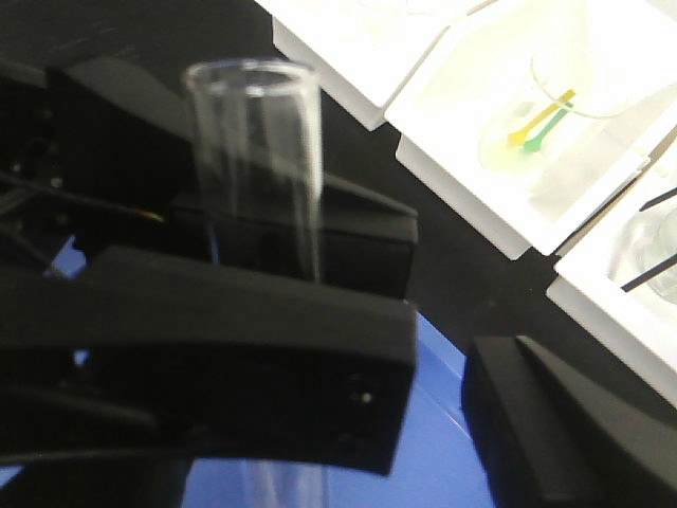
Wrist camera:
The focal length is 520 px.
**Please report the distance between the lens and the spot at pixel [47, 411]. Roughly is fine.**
Estimated at 0.07m.

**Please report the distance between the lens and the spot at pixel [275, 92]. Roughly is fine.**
Estimated at 0.08m.

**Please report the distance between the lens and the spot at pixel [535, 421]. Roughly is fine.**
Estimated at 0.08m.

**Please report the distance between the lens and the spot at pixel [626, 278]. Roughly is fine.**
Estimated at 0.39m.

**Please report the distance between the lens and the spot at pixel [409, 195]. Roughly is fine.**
Estimated at 0.44m.

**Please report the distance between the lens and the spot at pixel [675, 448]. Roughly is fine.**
Estimated at 0.07m.

